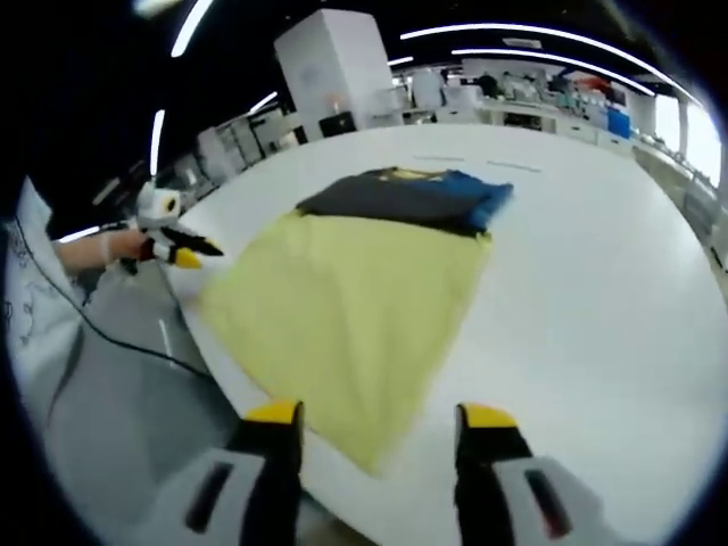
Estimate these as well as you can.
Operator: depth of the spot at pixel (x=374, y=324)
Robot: It's 0.194 meters away.
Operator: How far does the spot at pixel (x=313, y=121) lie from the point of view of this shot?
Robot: It's roughly 2.491 meters from the lens.
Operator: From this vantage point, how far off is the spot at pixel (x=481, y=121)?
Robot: 1.843 meters, roughly.
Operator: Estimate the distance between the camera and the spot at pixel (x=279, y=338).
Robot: Estimated at 0.211 meters.
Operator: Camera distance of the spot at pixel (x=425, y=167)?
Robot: Roughly 0.443 meters from the viewpoint.
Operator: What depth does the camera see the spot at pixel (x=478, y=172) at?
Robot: It's about 0.381 meters away.
